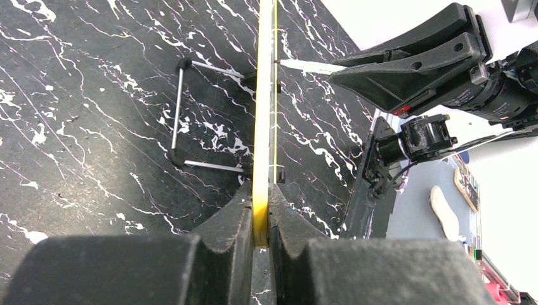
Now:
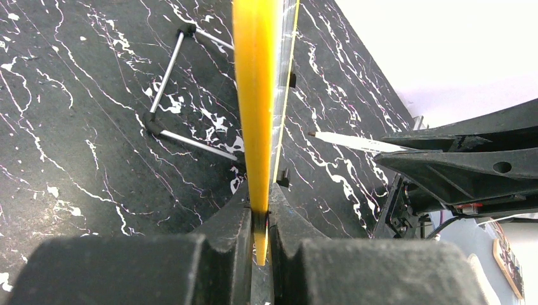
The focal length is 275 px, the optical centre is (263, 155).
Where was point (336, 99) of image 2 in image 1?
[311, 79]
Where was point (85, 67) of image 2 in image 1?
[111, 114]
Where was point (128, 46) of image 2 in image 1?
[136, 85]
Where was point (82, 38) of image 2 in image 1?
[102, 89]
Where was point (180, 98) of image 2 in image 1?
[186, 118]
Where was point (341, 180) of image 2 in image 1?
[323, 152]
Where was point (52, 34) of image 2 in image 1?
[80, 93]
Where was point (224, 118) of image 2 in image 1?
[223, 125]
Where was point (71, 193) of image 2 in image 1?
[132, 214]
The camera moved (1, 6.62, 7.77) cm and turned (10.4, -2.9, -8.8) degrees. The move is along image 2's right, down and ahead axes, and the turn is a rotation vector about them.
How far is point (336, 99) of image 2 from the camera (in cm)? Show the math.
Same point in image 1: (311, 79)
Lens distortion: small
With the camera's turn undone = (311, 79) rotated by (-10.4, 2.9, 8.8) degrees = (331, 139)
Parallax in y = 139 − 99 = 40 px
Pixels from centre = 139 − 155 = -16 px
Depth = (focal length × move down − pixels from centre × move ahead) ÷ parallax = (275 × 6.62 − (-16) × 7.77) ÷ 40 = (1820.5 − (-124.32)) ÷ 40 = 1944.82 ÷ 40 = 48.6 cm
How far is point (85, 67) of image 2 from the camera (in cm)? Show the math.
Same point in image 1: (111, 114)
Lens distortion: small
With the camera's turn undone = (111, 114) rotated by (-10.4, 2.9, 8.8) degrees = (135, 144)
Parallax in y = 144 − 67 = 77 px
Pixels from centre = 144 − 155 = -11 px
Depth = (focal length × move down − pixels from centre × move ahead) ÷ parallax = (275 × 6.62 − (-11) × 7.77) ÷ 77 = (1820.5 − (-85.47)) ÷ 77 = 1905.97 ÷ 77 = 24.8 cm
